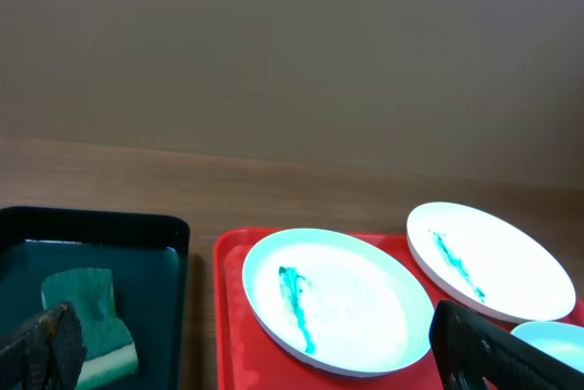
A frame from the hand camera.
(1) From the camera's view, if a tape measure were pulled out from the gripper to reach the sponge, which way would it extend, left or right?
A: left
B: right
Solution: A
(2) If grasping right here misses the sponge, was the gripper too far to the right or left in the camera view?
A: left
B: right
Solution: B
